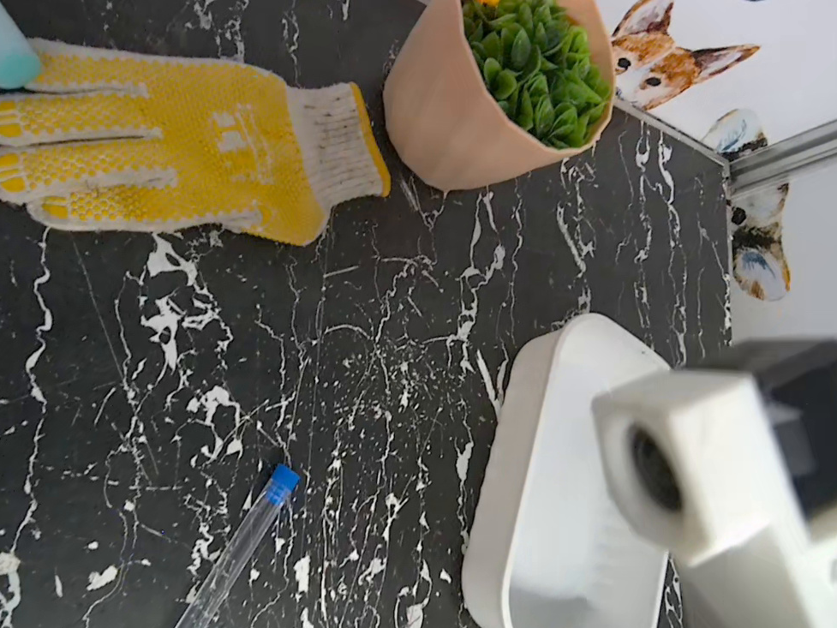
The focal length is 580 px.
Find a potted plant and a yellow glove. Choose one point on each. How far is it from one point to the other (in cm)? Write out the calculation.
Potted plant: pixel (463, 144), depth ~ 37.5 cm
Yellow glove: pixel (161, 144), depth ~ 32.9 cm
Gap across the image ~ 17.6 cm
Depth gap = 37.5 - 32.9 = 4.6 cm
Distance = sqrt(gap across the image**2 + depth gap**2) = sqrt(17.6**2 + 4.6**2) = 18.2 cm
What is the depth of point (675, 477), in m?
0.103
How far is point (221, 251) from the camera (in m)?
0.360
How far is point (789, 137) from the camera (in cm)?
70.3
